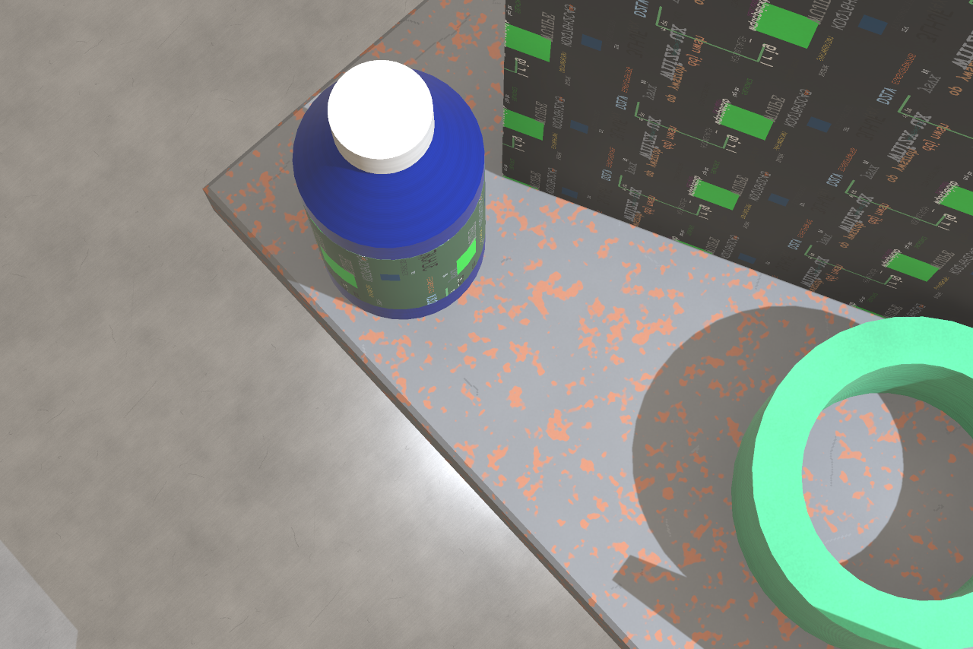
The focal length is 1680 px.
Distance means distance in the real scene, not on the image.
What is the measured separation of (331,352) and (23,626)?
300mm

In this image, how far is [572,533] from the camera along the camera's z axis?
577mm

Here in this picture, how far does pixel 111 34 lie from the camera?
1.330 metres

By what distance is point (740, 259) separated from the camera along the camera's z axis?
23.37 inches

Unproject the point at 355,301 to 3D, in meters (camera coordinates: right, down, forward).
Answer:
(-0.046, -0.008, 0.590)

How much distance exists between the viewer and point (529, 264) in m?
0.600

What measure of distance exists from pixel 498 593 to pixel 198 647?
22.1 cm

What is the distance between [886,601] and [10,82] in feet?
3.217

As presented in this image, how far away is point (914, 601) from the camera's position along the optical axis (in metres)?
0.524

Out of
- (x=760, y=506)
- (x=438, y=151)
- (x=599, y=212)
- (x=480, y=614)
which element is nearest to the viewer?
(x=438, y=151)

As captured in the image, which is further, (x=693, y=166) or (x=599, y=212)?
(x=599, y=212)

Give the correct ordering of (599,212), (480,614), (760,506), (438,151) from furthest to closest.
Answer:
(480,614) → (599,212) → (760,506) → (438,151)

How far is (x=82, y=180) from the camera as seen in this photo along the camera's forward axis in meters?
1.302

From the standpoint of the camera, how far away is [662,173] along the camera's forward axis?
54.2 centimetres

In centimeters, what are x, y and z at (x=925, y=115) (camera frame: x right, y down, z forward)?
(11.3, -5.4, 43.0)

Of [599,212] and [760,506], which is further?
[599,212]

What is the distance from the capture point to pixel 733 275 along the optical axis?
1.966 ft

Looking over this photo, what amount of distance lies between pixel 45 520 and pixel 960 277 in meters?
0.869

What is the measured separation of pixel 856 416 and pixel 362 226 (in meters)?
0.196

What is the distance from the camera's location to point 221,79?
4.335 feet

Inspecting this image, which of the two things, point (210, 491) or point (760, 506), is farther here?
point (210, 491)

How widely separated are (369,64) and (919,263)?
186 mm

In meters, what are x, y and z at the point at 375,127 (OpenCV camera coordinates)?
(-0.031, -0.056, 0.475)
